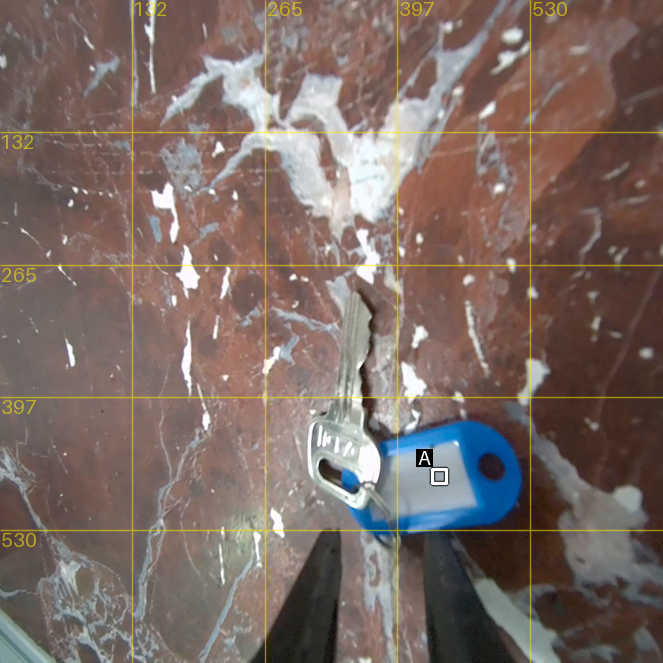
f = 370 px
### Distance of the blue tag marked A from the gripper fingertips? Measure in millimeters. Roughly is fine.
25 millimetres

